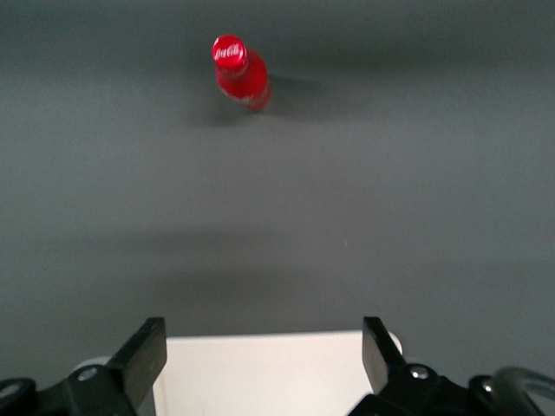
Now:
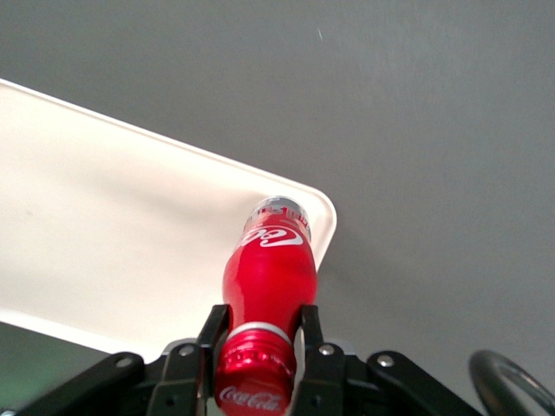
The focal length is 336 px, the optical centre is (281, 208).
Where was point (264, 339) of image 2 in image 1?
out of view
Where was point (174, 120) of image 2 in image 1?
[275, 326]
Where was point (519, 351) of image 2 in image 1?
out of view
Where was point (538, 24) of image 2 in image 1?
[468, 193]
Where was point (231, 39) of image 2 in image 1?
[293, 270]
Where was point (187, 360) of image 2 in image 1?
on the gripper
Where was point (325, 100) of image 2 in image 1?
[361, 281]
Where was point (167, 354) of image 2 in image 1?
on the gripper
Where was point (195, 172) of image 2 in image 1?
[298, 351]
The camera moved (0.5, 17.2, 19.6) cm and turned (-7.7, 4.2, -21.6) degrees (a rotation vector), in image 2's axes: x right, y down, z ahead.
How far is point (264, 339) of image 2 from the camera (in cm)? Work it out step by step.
Match in image 1: out of view, so can't triangulate
Depth: about 12.5 cm
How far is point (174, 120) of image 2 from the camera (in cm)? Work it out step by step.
Match in image 1: (275, 326)
Lens distortion: small
Without the rotation = (275, 326) rotated by (7.7, -4.2, 21.6) degrees = (218, 264)
Shift in y = 264 - 120 = 144 px
Pixels from centre = 264 - 208 = 56 px
Depth = (focal length * move down - pixels from centre * move ahead) / shift = (336 * 17.2 - 56 * 19.6) / 144 = (5779.2 - 1097.6) / 144 = 4681.6 / 144 = 32.5 cm
